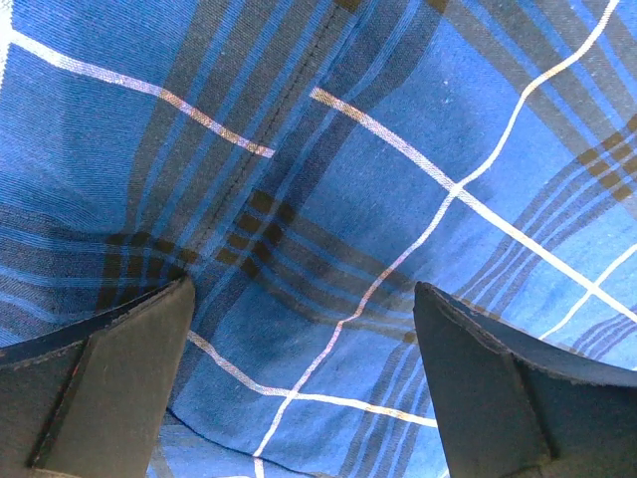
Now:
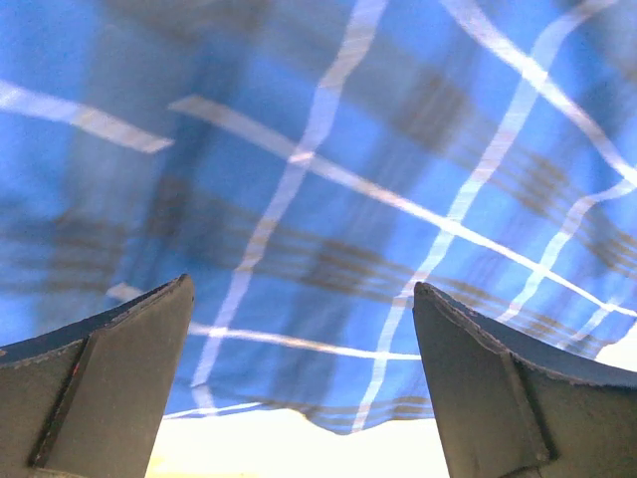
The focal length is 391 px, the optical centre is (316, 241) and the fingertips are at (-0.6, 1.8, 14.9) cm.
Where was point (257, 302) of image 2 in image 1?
[345, 362]
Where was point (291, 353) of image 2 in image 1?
[369, 422]
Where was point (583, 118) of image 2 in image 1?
out of view
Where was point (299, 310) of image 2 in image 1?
[391, 371]
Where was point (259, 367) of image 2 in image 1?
[331, 439]
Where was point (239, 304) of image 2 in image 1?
[321, 362]
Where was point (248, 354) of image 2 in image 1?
[322, 422]
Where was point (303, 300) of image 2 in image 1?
[399, 360]
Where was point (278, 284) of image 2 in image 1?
[374, 341]
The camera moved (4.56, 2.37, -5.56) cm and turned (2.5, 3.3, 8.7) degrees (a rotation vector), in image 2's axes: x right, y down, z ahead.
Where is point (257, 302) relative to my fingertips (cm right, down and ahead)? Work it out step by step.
In image 1: (345, 362)
Lens distortion: small
Without the rotation = (345, 362) rotated by (-2.5, -3.3, -8.7) degrees = (342, 376)
Shift in x = 342 − 257 = 85 px
Pixels from centre = 342 − 316 = 26 px
Depth = (focal length × move right − pixels from centre × move ahead) ÷ shift = (391 × 4.56 − 26 × (-5.56)) ÷ 85 = (1782.96 − (-144.56)) ÷ 85 = 1927.52 ÷ 85 = 22.7 cm
Right of the camera = (x − centre x) × depth ÷ focal length = (257 − 316) × 22.7 ÷ 391 = -3.4 cm
Down from the camera = (y − centre y) × depth ÷ focal length = (302 − 241) × 22.7 ÷ 391 = 3.5 cm
Offset = (right, down, depth) − fingertips = (-3.4, 3.5, 22.7) − (-0.6, 1.8, 14.9) = (-2.8, 1.7, 7.8) cm
Between the fingers? no
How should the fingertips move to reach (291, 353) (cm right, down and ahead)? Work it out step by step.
In image 1: (369, 422)
Lens distortion: small
Without the rotation = (369, 422) rotated by (-2.5, -3.3, -8.7) degrees = (376, 433)
Shift in x = 376 − 291 = 85 px
Pixels from centre = 376 − 316 = 60 px
Depth = (focal length × move right − pixels from centre × move ahead) ÷ shift = (391 × 4.56 − 60 × (-5.56)) ÷ 85 = (1782.96 − (-333.6)) ÷ 85 = 2116.56 ÷ 85 = 24.9 cm
Right of the camera = (x − centre x) × depth ÷ focal length = (291 − 316) × 24.9 ÷ 391 = -1.6 cm
Down from the camera = (y − centre y) × depth ÷ focal length = (353 − 241) × 24.9 ÷ 391 = 7.1 cm
Offset = (right, down, depth) − fingertips = (-1.6, 7.1, 24.9) − (-0.6, 1.8, 14.9) = (-1.0, 5.3, 10.0) cm
Between the fingers? no
